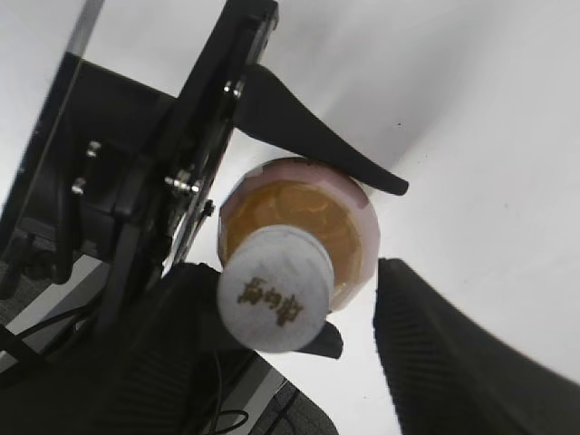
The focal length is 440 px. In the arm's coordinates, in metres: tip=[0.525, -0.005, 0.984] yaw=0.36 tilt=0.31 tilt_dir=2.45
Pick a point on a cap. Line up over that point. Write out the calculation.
Cap: at (275, 288)
Where the gripper would land: (287, 294)
Gap right in the image ≈ 0.000 m
Gap up in the image ≈ 0.008 m
Image right, in the arm's axes = (cos(yaw), sin(yaw)) = (cos(0.36), sin(0.36)) = (0.936, 0.352)
Image up, in the arm's axes = (-sin(yaw), cos(yaw)) = (-0.352, 0.936)
Move = gap right × image right + gap up × image up = 0.000 × (0.936, 0.352) + 0.008 × (-0.352, 0.936) = (-0.003, 0.007) m
Target = tip + move = (0.525, -0.005) + (-0.003, 0.007) = (0.522, 0.002) m
Distance to move = √((-0.003)² + 0.007²) = 0.008 m
Lined up already (within 0.02 m)? 0.008 < 0.02, so yes
